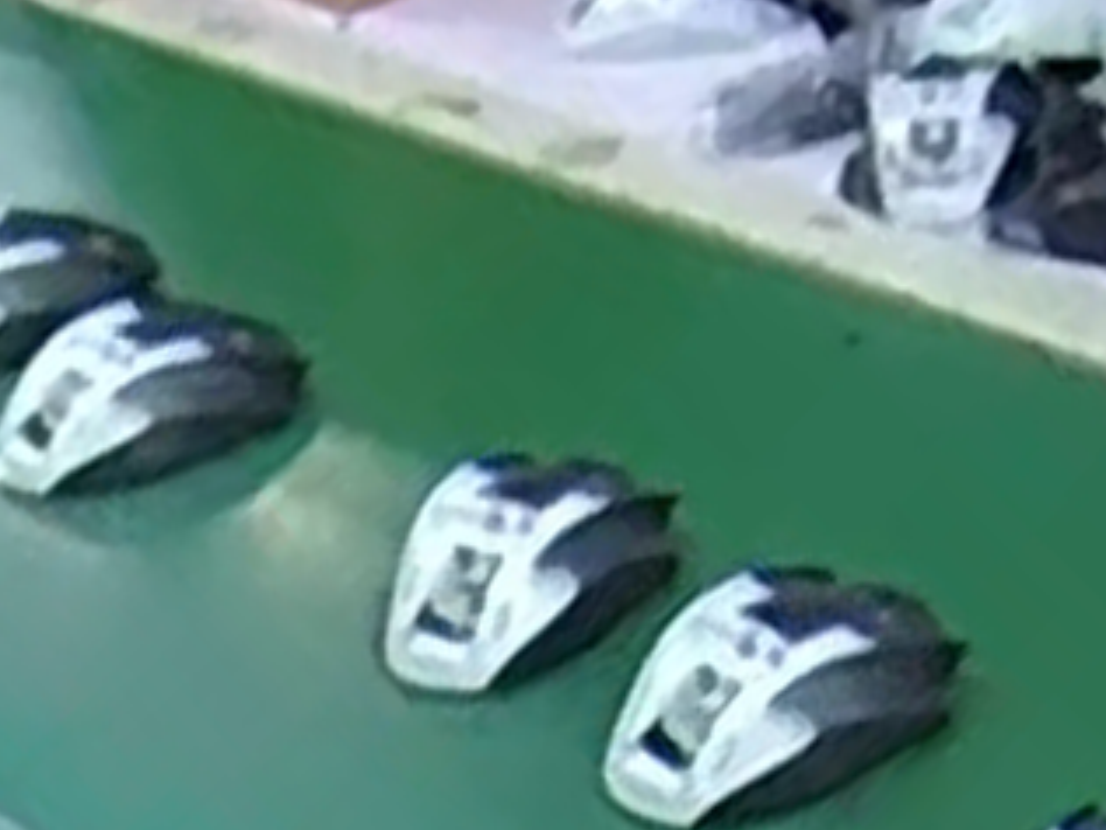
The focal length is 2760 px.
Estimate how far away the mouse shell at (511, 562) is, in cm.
87.6
